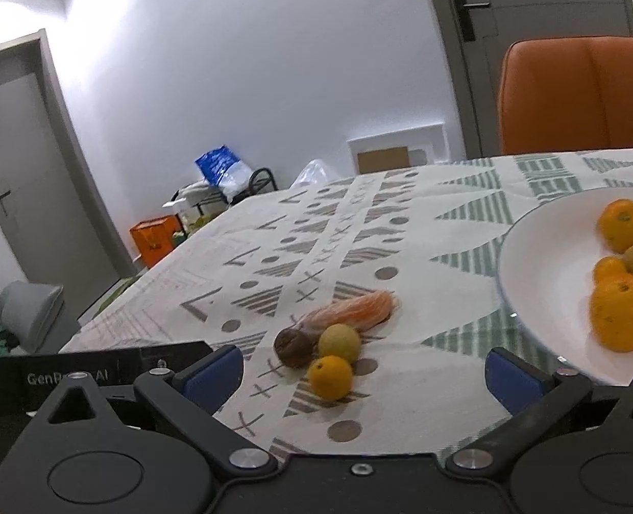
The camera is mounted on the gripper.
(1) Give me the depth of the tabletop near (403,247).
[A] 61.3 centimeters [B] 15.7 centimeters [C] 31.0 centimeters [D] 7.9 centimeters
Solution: [C] 31.0 centimeters
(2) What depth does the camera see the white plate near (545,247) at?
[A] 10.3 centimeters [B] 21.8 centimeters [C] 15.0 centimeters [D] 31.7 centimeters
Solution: [B] 21.8 centimeters
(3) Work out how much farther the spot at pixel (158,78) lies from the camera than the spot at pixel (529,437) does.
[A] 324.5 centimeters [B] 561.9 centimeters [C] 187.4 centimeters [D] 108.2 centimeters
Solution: [C] 187.4 centimeters
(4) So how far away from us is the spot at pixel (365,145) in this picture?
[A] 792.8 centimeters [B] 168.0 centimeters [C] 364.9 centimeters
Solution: [B] 168.0 centimeters
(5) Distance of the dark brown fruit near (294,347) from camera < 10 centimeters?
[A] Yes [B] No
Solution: [B] No
